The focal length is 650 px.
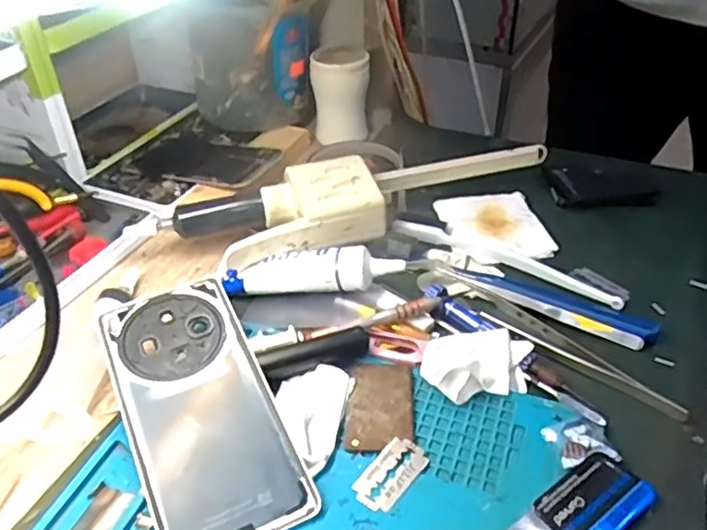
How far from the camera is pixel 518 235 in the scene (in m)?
0.49

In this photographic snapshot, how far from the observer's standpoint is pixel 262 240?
43.7 cm

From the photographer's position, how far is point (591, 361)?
379 millimetres

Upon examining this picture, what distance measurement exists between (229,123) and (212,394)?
335 mm

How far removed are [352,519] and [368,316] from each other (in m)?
0.14

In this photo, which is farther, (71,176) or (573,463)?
(71,176)

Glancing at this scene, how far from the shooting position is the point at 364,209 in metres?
0.45

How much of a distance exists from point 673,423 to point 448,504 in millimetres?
137

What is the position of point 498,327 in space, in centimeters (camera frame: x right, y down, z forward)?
(9.0, 3.9, 40.1)

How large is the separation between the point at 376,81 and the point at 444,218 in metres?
0.19

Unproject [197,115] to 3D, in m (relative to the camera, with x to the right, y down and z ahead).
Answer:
(-0.152, -0.146, 0.632)

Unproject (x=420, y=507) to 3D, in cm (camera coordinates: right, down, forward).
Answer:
(3.2, 11.7, 31.3)

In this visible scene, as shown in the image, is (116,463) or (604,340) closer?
(116,463)

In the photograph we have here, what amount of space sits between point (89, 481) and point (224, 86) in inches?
14.91

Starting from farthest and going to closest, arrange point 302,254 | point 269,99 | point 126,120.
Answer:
point 126,120, point 269,99, point 302,254

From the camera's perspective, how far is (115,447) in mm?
342

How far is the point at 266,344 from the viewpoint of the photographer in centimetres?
38.2

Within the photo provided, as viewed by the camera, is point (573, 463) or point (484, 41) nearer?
point (573, 463)

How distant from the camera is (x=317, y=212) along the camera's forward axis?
44.9cm

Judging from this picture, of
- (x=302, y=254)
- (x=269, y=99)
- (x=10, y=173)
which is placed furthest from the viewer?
(x=269, y=99)

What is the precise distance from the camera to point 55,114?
0.51m

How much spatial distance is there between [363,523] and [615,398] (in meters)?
0.16

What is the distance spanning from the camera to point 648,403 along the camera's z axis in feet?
1.18
